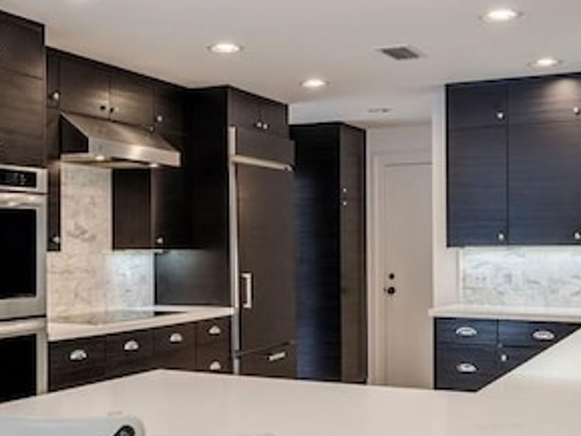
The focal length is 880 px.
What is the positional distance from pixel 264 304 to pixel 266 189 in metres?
0.80

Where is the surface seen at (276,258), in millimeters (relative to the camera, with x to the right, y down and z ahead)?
(-102, 288, 6273)

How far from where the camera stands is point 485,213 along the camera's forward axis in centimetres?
600

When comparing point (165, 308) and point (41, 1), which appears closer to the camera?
point (41, 1)

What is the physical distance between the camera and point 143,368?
464 centimetres

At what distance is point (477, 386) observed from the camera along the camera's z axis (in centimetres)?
566

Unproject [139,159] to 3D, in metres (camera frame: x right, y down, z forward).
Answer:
(-0.84, -0.32, 4.86)

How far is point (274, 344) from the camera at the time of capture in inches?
244

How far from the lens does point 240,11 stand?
398 centimetres

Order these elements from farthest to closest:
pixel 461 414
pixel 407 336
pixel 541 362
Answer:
pixel 407 336, pixel 541 362, pixel 461 414

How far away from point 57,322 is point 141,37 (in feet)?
5.19

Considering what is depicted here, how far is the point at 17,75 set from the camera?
3880 mm

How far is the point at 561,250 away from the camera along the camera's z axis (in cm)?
607

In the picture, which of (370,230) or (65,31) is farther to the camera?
(370,230)

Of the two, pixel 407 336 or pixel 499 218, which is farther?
pixel 407 336

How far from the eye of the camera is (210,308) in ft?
18.4

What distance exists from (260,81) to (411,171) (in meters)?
2.89

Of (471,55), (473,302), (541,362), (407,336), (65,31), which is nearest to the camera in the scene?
(541,362)

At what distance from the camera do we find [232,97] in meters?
5.85

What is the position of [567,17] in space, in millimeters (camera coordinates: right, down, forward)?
(1291, -935, 4206)

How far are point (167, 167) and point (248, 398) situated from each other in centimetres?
333

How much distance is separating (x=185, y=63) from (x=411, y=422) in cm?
339

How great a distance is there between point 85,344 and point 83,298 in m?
1.04
